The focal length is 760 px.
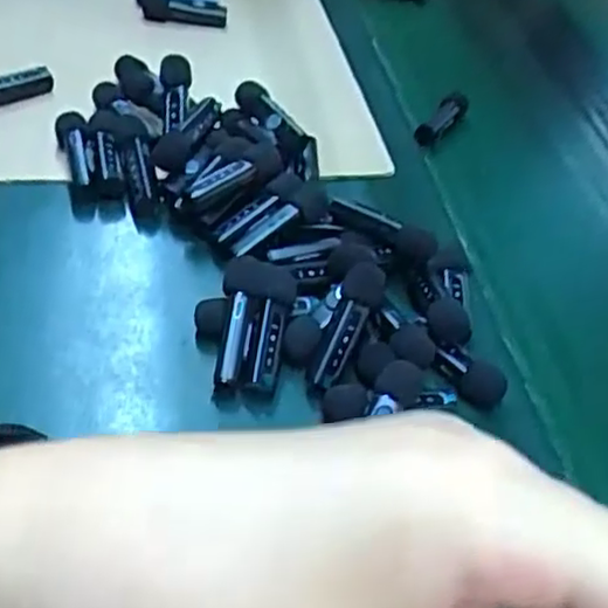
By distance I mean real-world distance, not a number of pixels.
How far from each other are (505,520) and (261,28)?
0.571 metres

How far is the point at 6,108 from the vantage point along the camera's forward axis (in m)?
0.494

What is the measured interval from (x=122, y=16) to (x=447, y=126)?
0.934ft

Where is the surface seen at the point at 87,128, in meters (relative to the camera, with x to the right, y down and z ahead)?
(-0.133, -0.108, 0.466)

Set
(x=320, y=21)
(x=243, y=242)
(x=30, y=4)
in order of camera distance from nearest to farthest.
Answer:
(x=243, y=242) < (x=320, y=21) < (x=30, y=4)

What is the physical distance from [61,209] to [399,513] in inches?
15.35

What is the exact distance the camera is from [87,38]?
0.664 m

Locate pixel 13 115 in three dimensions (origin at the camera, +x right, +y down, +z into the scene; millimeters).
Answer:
(-187, -121, 489)

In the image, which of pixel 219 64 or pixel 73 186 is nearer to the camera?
pixel 73 186

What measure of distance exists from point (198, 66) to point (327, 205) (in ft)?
0.852

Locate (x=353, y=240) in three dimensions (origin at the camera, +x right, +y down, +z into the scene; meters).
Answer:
(0.028, -0.036, 0.435)

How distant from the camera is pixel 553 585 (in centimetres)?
11.3

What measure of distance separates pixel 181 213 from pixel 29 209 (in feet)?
0.313

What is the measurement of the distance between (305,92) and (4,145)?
0.836ft

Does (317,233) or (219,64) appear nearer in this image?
(317,233)

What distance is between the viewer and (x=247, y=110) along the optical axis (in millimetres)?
494

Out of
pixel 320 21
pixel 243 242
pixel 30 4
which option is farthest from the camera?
pixel 30 4

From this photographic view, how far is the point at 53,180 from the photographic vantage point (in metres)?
0.453

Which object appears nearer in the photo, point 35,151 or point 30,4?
point 35,151

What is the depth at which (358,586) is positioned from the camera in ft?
0.344

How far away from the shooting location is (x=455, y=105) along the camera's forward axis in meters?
0.575

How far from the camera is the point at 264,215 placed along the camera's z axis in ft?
1.415

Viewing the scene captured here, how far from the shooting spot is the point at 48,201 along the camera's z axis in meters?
0.453
